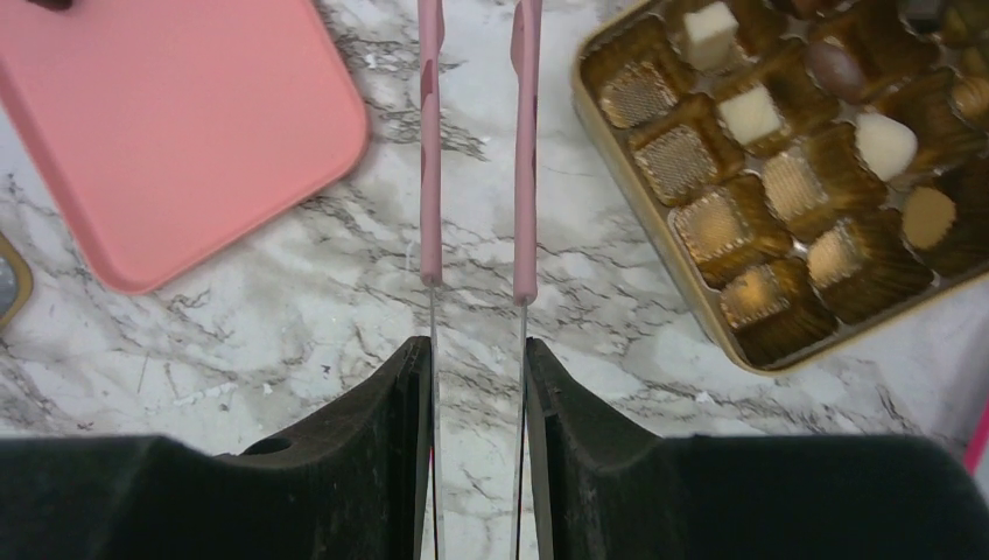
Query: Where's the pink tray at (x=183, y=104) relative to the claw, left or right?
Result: left
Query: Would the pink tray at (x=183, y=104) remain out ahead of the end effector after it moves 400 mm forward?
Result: no
